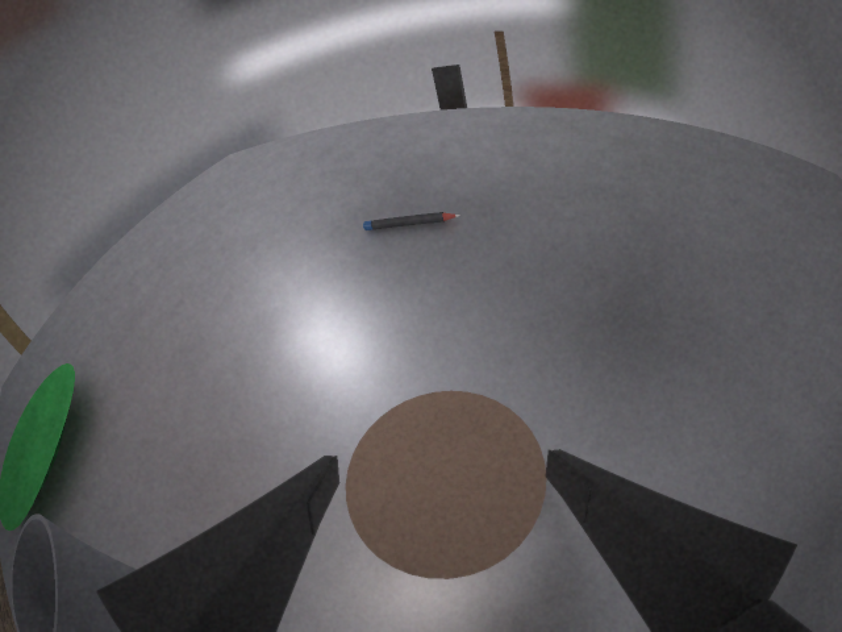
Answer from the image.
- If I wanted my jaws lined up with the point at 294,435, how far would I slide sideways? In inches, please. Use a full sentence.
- The horizontal offset in the image from the tool tip to the point at 294,435 is 3.4 inches to the left.
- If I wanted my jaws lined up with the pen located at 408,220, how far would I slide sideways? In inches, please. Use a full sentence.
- The horizontal offset in the image from the tool tip to the pen located at 408,220 is 0.8 inches to the left.
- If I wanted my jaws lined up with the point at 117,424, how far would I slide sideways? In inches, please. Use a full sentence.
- The horizontal offset in the image from the tool tip to the point at 117,424 is 11.9 inches to the left.
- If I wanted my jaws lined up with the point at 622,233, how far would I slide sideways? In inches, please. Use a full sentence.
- The horizontal offset in the image from the tool tip to the point at 622,233 is 6.6 inches to the right.
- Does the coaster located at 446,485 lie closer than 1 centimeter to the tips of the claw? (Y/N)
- N
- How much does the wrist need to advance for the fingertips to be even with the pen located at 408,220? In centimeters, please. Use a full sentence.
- In the pointing direction, the distance still to close between the jaws and the pen located at 408,220 is 19.1 centimeters.
